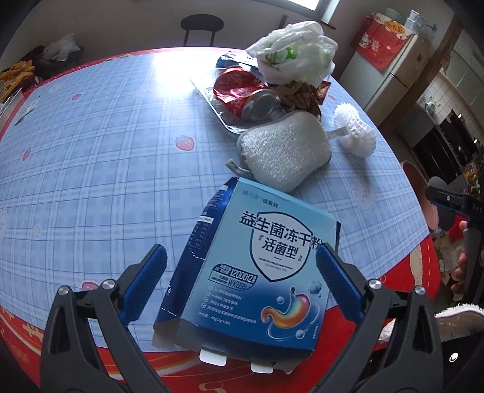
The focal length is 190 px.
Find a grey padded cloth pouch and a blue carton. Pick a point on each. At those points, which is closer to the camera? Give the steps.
Grey padded cloth pouch: at (278, 153), depth ≈ 20.7 cm
Blue carton: at (247, 291), depth ≈ 12.8 cm
Compare the depths: 12.8 < 20.7
Closer: blue carton
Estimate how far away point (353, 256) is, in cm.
20.1
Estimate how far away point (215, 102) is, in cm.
24.2
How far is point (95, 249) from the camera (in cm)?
14.0
